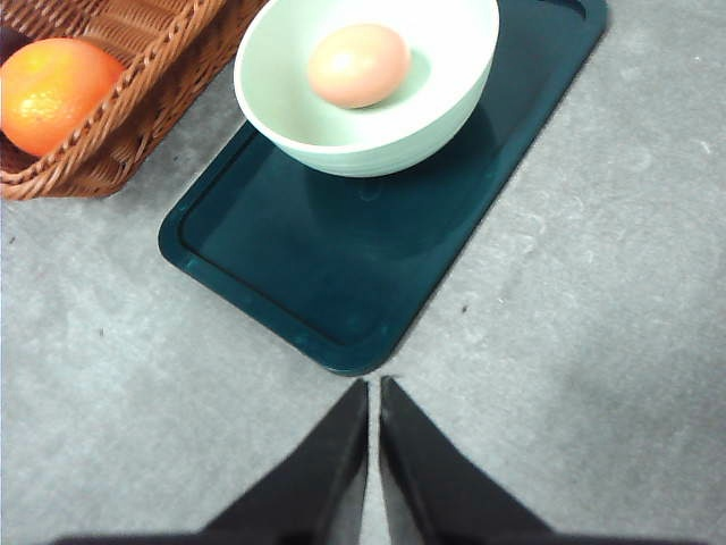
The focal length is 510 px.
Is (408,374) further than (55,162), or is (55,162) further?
(55,162)

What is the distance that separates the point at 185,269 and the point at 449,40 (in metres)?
0.193

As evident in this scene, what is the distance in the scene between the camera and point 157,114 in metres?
0.324

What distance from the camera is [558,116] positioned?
11.10 inches

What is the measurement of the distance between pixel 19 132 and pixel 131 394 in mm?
164

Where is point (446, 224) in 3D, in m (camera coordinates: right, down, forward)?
(0.038, -0.024, 0.267)

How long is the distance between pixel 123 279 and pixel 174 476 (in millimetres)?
121

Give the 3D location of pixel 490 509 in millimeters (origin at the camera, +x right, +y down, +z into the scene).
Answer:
(16, 33, 71)

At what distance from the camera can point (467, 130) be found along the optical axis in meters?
0.289

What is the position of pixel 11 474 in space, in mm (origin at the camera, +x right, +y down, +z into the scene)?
(-191, 107, 270)

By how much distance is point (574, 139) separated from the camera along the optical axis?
0.274m

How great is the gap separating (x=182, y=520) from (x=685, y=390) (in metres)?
0.231

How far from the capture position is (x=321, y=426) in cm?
9.8

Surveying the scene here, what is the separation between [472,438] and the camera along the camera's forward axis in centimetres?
22.7

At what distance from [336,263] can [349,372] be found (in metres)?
0.060

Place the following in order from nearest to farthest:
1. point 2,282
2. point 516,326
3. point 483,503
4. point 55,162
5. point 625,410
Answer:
point 483,503 < point 625,410 < point 516,326 < point 55,162 < point 2,282

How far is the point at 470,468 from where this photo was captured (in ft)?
0.270

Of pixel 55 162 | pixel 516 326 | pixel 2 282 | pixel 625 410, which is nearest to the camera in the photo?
pixel 625 410

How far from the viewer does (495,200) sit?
270 millimetres

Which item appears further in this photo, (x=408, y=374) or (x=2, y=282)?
(x=2, y=282)

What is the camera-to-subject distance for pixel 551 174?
0.882 ft

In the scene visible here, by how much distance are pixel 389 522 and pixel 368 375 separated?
14.5 cm
